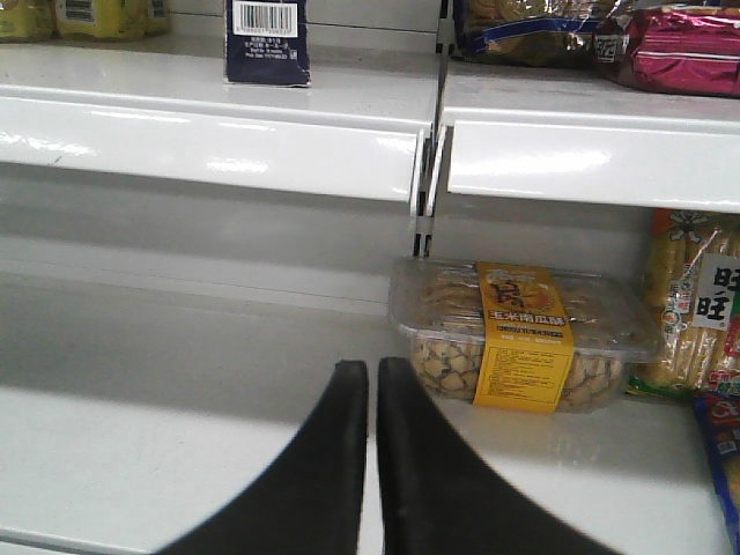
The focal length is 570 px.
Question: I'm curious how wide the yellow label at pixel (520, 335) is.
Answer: That'd be about 7.3 centimeters.

